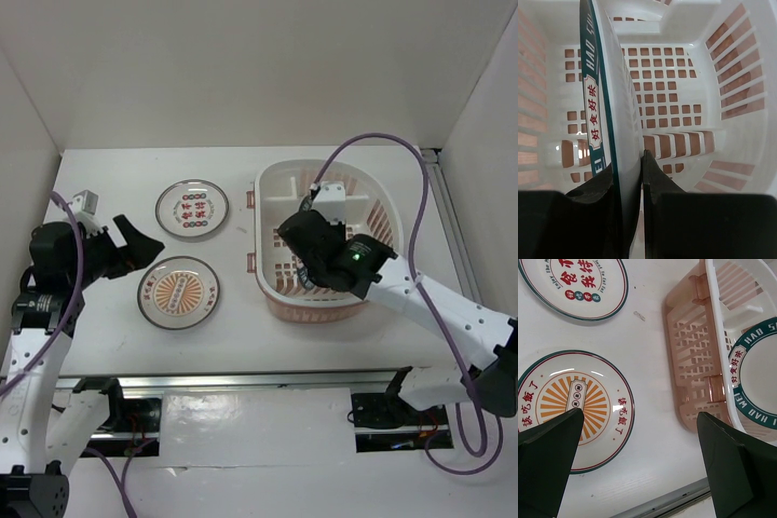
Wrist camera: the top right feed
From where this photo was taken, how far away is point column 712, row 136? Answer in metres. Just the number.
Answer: 0.336
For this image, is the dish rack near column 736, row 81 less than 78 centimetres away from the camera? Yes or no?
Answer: yes
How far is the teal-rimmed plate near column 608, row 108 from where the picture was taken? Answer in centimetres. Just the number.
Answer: 9.3
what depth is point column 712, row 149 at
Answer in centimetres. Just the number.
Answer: 33.3
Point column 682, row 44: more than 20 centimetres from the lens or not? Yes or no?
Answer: yes
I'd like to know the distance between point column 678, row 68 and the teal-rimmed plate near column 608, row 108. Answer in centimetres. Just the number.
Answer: 31.6
